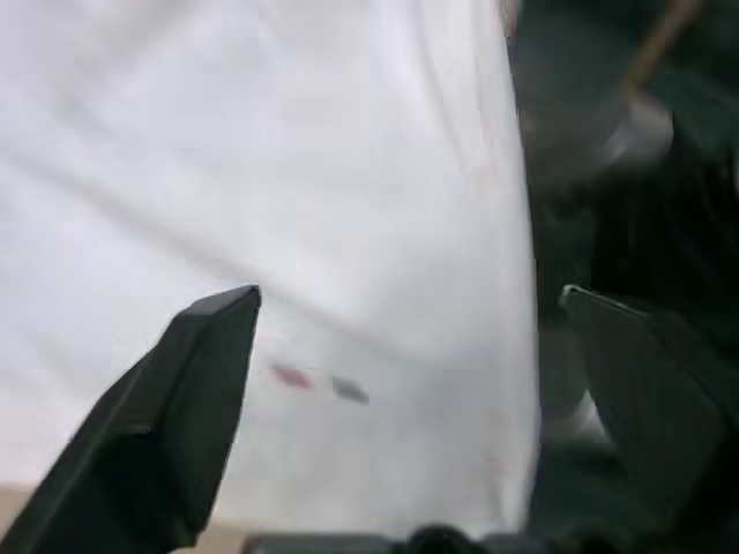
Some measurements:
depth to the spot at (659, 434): 0.072 m.
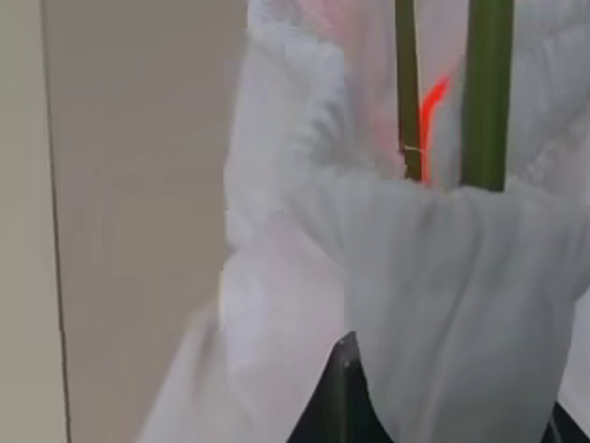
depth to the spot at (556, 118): 0.079 m.
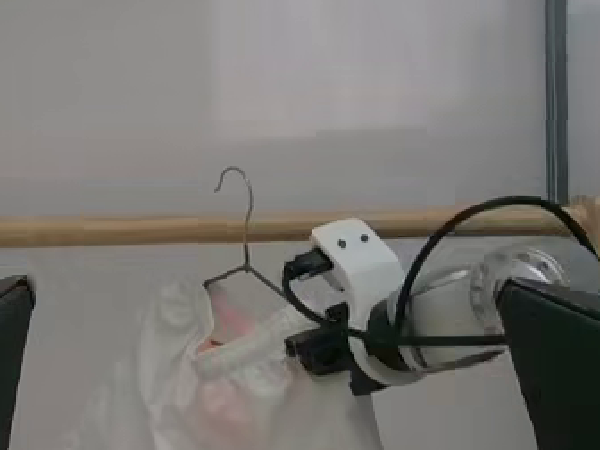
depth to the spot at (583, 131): 0.986 m.
